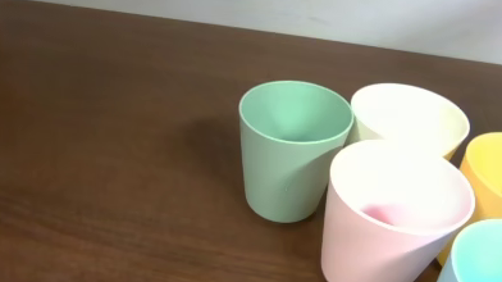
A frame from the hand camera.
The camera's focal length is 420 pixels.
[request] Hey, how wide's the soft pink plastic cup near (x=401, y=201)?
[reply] 98 mm.
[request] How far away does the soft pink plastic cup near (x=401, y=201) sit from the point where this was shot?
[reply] 270 mm.
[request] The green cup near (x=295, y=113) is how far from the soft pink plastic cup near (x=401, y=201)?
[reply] 100 mm.
